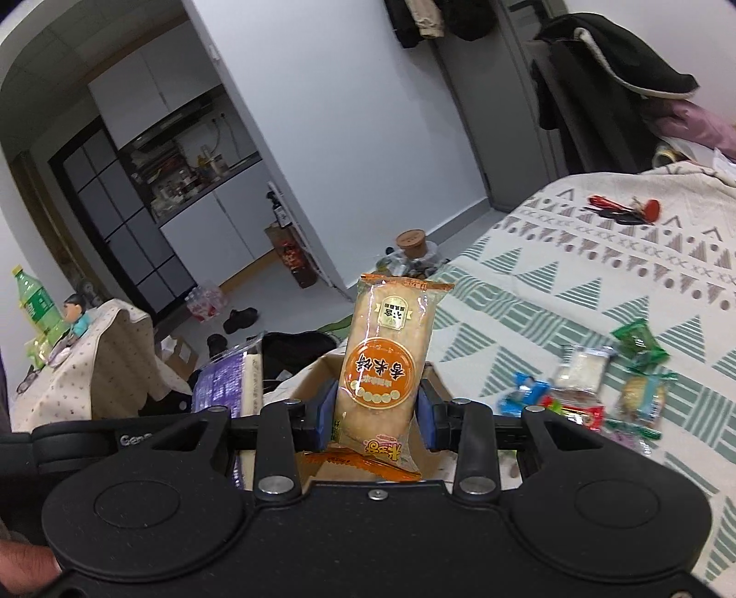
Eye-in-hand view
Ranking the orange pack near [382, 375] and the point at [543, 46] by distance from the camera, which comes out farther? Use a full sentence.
For the orange pack near [382, 375] versus the point at [543, 46], the deeper object is the point at [543, 46].
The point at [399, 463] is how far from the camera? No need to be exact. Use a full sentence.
The estimated depth of the point at [399, 463] from the camera is 0.12 metres.
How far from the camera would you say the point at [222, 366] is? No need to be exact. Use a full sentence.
Seen from the camera, the point at [222, 366] lies at a depth of 0.22 metres.
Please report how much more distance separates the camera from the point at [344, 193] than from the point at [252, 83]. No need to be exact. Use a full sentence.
The front-to-back separation from the point at [252, 83] back to the point at [344, 193] is 0.34 metres.
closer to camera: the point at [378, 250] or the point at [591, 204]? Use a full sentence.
Of the point at [378, 250] and the point at [591, 204], the one in front from the camera's view is the point at [591, 204].
